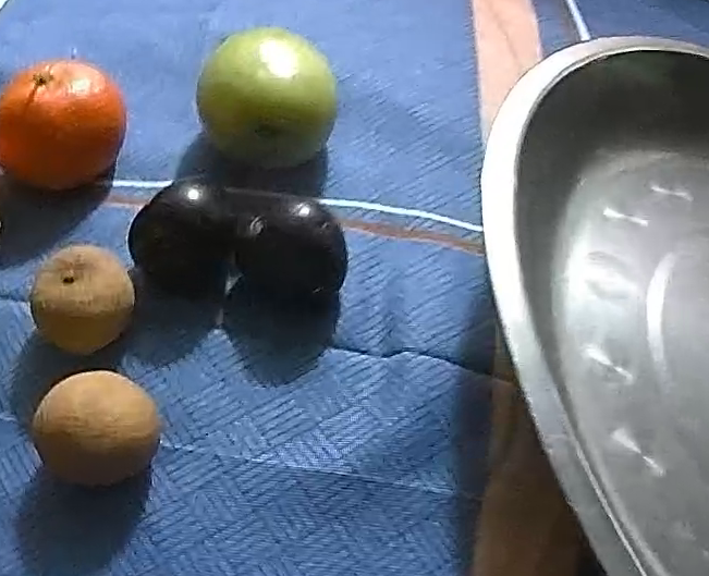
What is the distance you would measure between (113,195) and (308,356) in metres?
0.075

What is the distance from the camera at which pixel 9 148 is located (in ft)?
0.530

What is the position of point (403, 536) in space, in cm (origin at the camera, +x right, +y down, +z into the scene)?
(1.2, 5.2, 13.6)

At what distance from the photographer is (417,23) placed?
0.236 metres

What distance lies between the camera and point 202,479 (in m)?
0.138

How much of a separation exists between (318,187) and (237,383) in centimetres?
6.4

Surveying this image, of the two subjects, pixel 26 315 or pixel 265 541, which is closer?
pixel 265 541

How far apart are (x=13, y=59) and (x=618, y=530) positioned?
0.237 meters

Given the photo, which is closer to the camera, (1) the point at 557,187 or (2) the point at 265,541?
(2) the point at 265,541

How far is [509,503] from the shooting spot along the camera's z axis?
14.3cm

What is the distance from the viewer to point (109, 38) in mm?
221

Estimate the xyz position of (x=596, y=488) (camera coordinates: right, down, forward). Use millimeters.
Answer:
(46, 35, 115)

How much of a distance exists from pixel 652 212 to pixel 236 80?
0.443ft

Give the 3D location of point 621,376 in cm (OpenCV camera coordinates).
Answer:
(7.2, 2.0, 16.8)

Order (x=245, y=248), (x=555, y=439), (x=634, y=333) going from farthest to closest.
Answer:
(x=634, y=333)
(x=245, y=248)
(x=555, y=439)

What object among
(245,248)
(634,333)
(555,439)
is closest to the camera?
(555,439)

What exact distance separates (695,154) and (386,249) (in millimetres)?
133

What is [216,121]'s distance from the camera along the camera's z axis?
6.67 inches

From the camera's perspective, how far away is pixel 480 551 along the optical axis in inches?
5.38

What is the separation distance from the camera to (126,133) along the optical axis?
0.195m

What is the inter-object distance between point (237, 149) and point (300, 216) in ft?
0.105

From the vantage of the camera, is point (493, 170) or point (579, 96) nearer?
point (493, 170)

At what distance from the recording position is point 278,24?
0.228 meters
